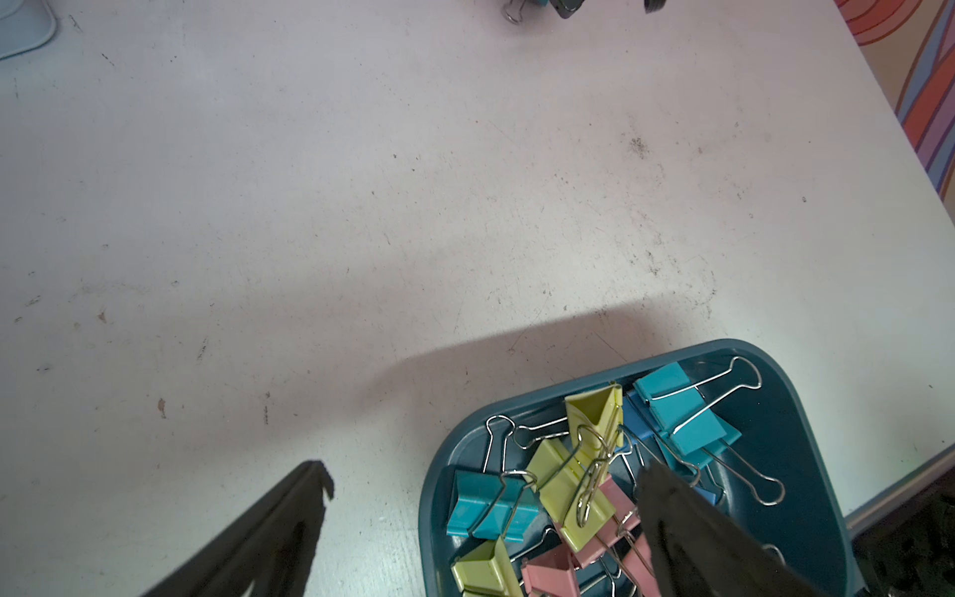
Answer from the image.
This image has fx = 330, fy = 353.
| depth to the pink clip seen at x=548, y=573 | 20.4 centimeters |
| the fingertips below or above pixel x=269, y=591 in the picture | Above |
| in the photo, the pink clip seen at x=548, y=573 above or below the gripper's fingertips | Below |
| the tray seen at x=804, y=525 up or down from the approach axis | Down |
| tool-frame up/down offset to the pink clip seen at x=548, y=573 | 14.8 centimeters down |
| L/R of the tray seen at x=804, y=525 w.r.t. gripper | Right |
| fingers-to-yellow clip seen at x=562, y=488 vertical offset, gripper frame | 10.6 centimeters down |
